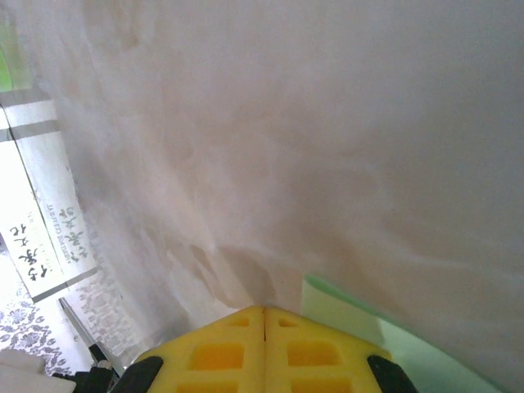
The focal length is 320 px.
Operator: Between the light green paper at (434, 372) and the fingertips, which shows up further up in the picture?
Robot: the fingertips
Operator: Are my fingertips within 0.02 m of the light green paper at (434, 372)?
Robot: no
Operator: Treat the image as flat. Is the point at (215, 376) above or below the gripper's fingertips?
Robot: below
